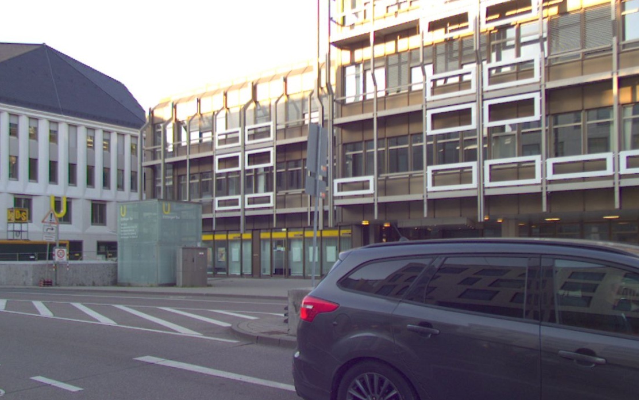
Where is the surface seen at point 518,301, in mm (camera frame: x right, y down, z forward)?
(1171, 590, 3476)

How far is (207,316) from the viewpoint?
517 inches

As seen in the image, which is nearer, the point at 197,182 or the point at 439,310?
the point at 439,310

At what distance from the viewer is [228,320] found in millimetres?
11847

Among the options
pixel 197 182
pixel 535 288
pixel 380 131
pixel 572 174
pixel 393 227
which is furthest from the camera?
pixel 197 182

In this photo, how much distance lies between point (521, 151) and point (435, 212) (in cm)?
445

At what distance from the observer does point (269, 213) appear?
34395 mm

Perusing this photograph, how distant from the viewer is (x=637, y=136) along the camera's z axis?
28.2 metres

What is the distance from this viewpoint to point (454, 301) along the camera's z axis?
3875 mm

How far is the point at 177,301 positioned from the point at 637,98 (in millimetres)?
18807

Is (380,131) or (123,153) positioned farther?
(123,153)

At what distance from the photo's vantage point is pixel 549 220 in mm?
29402

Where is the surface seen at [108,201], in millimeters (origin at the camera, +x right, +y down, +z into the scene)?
(-18944, 128, 50288)

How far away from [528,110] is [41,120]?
37.7m

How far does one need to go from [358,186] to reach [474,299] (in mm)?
25962

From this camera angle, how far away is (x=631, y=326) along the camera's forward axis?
12.8 ft

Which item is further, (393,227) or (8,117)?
(8,117)

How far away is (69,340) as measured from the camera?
8.84 m

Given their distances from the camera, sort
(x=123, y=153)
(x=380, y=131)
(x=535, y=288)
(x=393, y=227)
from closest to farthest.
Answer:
(x=535, y=288) → (x=380, y=131) → (x=393, y=227) → (x=123, y=153)

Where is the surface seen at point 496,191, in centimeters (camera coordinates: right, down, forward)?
(732, -30, 2475)

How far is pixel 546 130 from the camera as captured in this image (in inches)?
942

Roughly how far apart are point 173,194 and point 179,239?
1383 cm

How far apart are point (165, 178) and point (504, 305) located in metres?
40.3
